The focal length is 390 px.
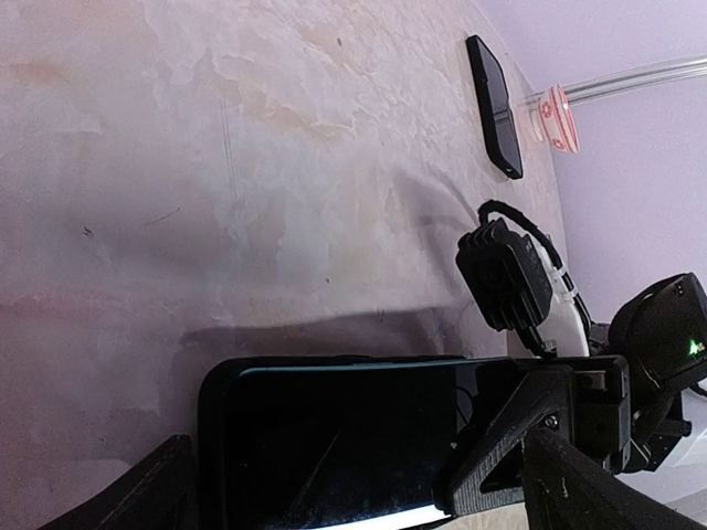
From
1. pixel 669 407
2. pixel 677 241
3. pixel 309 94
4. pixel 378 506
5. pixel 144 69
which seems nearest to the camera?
pixel 144 69

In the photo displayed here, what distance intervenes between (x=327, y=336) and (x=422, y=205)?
0.105 m

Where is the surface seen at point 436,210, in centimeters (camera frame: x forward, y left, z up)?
(23.2, -5.0, 3.4)

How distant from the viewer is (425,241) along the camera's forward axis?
0.216m

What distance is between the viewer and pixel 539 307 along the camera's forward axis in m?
0.174

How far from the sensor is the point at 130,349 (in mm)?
91

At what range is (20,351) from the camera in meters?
0.067

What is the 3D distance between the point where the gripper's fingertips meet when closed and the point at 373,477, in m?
0.038

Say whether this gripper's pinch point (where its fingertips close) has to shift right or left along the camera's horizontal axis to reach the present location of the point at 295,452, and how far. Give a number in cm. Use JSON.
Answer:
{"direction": "left", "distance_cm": 1.9}

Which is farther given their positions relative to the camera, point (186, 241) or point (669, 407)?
point (669, 407)

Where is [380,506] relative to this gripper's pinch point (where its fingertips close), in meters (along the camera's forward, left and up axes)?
(0.029, -0.008, -0.036)

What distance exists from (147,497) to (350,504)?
0.072 metres

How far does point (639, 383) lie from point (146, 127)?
277 millimetres

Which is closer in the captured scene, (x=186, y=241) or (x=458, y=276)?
(x=186, y=241)

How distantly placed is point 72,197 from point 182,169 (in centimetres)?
3.6

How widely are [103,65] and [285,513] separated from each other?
14.6cm

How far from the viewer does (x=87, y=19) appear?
83mm

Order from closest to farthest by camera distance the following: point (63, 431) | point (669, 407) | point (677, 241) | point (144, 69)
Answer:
point (63, 431) → point (144, 69) → point (669, 407) → point (677, 241)

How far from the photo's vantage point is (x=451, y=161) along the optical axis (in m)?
0.259

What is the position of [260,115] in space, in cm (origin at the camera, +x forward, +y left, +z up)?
(13.4, 3.5, 5.6)

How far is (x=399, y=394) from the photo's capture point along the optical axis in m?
0.137

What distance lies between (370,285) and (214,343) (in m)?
0.080

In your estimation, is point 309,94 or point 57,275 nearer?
point 57,275

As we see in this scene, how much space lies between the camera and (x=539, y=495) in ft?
0.269

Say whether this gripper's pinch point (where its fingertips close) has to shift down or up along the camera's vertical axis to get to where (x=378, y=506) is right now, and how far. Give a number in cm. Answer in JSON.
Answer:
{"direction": "down", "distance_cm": 3.6}

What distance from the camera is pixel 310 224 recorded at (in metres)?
0.149

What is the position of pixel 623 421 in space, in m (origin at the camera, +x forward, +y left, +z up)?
(0.154, -0.136, -0.079)
